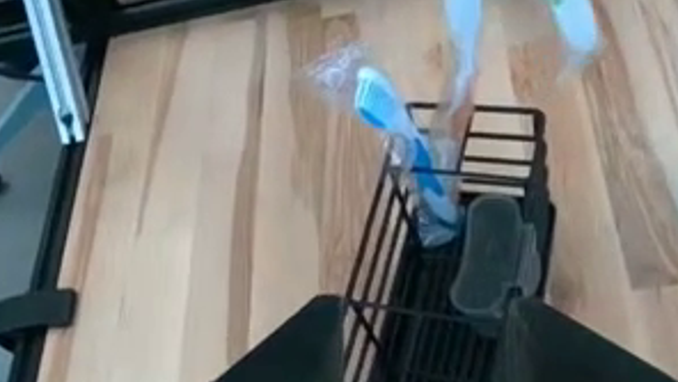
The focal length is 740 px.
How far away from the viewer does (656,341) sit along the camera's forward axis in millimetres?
381

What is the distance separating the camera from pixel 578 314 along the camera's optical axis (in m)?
0.40

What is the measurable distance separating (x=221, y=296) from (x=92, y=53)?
276mm

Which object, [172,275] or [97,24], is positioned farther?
[97,24]

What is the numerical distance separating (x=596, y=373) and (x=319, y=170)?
42.7 cm

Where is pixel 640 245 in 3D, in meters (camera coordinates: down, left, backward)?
(0.031, -0.168, -0.411)

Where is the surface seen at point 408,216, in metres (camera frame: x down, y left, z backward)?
(0.013, -0.037, -0.396)

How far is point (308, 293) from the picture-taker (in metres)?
0.45

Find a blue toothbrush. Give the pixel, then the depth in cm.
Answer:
(424, 174), 35.4 cm

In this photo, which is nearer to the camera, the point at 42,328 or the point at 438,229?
the point at 438,229

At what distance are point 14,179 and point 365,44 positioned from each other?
1.51 m

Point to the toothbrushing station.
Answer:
(447, 323)

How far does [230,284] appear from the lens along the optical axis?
0.47 m

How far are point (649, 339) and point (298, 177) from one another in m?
0.24

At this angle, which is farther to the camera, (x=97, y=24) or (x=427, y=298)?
(x=97, y=24)

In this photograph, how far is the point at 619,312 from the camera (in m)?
0.40

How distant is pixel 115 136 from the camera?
0.57 m

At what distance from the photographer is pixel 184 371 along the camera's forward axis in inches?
17.60

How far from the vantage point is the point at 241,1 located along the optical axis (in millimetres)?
608
